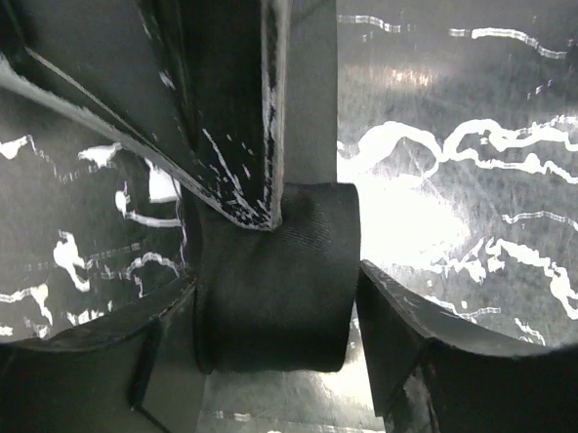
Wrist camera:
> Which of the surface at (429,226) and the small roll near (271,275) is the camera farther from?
the surface at (429,226)
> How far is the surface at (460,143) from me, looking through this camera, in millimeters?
163 mm
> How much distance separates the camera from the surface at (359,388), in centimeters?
16 cm
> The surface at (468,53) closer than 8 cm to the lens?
no
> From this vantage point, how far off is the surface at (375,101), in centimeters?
16 cm
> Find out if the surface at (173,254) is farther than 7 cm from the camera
yes
